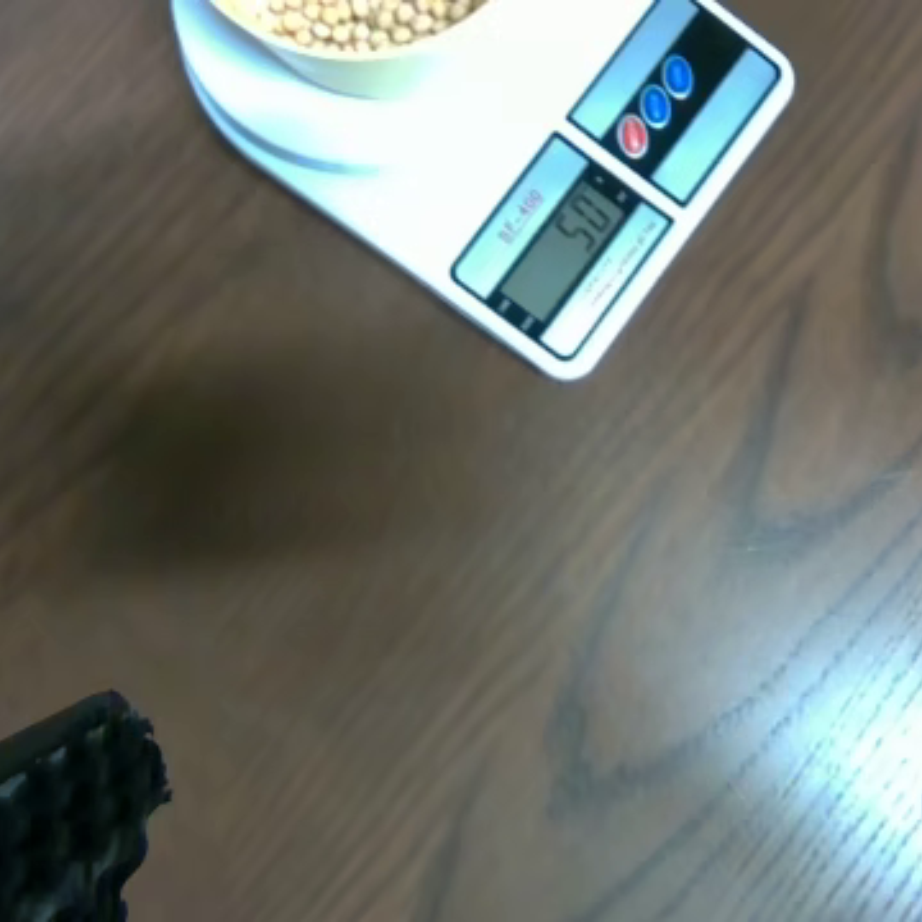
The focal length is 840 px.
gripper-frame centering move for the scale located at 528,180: 1 cm left, then 3 cm up.
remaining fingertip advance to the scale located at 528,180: 25 cm.
